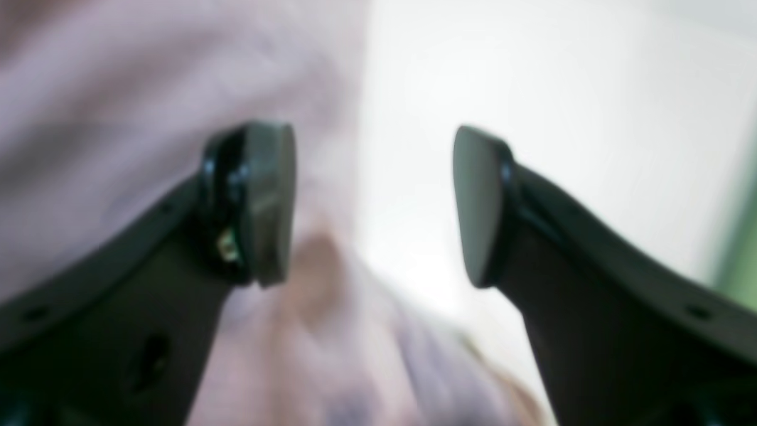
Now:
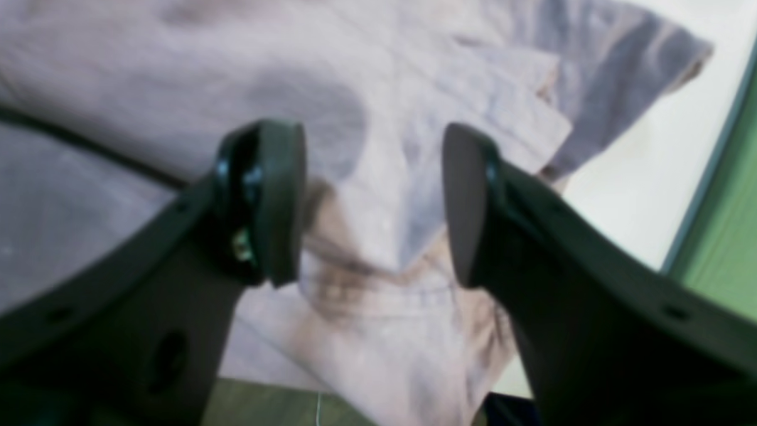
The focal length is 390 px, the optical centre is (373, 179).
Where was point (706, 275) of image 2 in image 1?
out of view
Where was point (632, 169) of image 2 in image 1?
out of view
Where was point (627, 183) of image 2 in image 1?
out of view
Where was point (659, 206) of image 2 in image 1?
out of view
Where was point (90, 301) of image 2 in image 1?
on the gripper
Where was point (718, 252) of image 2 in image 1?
out of view
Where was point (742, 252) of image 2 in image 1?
out of view
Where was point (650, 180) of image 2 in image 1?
out of view
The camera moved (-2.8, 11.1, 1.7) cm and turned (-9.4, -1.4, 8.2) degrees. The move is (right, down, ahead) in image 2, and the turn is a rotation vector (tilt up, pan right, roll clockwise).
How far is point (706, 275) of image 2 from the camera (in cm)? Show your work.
In image 1: out of view, so can't triangulate
Estimated depth ≈ 22.2 cm
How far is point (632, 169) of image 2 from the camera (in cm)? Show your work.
In image 1: out of view, so can't triangulate
Estimated depth ≈ 19.2 cm
